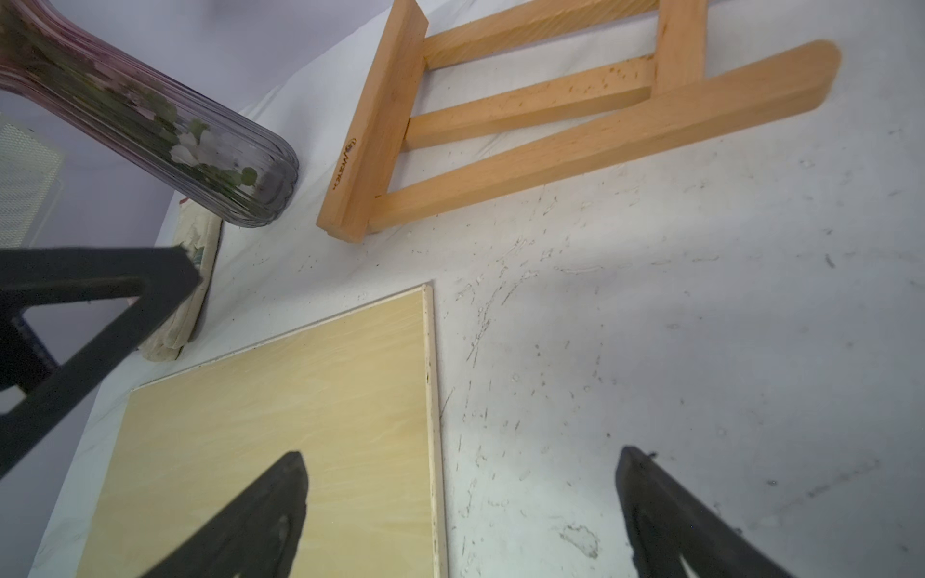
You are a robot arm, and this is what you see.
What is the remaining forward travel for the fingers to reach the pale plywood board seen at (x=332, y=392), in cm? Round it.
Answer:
11 centimetres.
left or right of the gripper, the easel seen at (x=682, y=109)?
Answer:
Right.
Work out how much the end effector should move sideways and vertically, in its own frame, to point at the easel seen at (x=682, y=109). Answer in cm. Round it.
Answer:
Right 9 centimetres, up 9 centimetres.
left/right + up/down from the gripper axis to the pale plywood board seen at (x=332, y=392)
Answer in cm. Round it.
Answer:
Left 9 centimetres, down 8 centimetres.
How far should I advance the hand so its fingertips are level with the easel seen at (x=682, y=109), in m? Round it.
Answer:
0.09 metres.
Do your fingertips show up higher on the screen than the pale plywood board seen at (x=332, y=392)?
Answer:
No.
